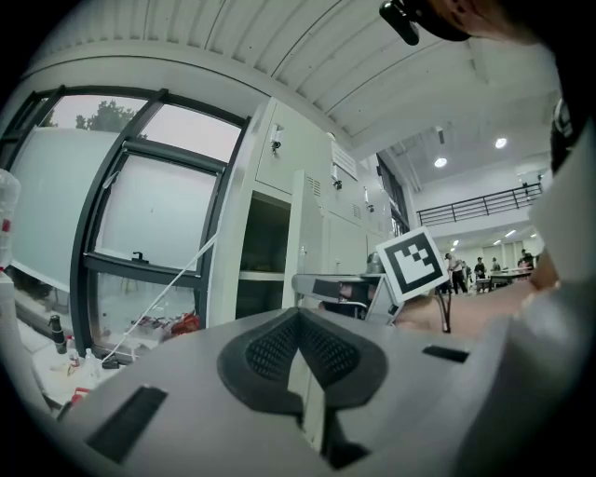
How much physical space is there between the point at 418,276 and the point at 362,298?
0.219 ft

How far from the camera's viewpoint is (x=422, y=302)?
0.407 feet

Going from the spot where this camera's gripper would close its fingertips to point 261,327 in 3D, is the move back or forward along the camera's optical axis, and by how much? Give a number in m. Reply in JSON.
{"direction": "back", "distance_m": 0.035}

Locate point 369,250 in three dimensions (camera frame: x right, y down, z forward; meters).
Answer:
(0.371, 0.060, 0.672)

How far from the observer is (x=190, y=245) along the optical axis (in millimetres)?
811

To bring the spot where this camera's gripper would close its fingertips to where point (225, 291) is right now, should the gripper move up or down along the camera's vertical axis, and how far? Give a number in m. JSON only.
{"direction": "down", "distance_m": 0.061}

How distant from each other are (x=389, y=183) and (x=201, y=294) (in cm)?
550.3

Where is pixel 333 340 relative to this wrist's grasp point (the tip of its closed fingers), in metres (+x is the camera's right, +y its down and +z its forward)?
(0.014, 0.006, -0.040)

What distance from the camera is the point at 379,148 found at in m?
1.427

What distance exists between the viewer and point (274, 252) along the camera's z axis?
0.763m

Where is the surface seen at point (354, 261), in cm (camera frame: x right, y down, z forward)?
(24.7, 9.8, 57.5)

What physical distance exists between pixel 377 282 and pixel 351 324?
0.082m

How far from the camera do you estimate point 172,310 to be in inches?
28.80

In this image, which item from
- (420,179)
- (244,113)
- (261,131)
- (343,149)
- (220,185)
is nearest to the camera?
(261,131)

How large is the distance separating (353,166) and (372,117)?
4.296 feet

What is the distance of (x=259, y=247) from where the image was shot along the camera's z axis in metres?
0.755

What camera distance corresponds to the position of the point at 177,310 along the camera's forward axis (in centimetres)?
75.4

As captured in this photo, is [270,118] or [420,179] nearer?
[270,118]

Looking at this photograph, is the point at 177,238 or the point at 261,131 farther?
the point at 177,238

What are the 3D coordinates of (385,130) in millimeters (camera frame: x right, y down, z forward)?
(1003, -1220, 1212)

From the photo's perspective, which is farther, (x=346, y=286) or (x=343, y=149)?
(x=343, y=149)

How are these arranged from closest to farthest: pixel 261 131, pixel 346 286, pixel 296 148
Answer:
pixel 346 286, pixel 261 131, pixel 296 148

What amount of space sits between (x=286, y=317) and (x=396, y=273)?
0.114m

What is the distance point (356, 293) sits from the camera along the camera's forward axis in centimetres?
15.5

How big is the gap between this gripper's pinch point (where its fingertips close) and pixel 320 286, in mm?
68

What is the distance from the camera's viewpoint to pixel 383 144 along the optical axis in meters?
1.358

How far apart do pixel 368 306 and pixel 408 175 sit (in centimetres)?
690.3
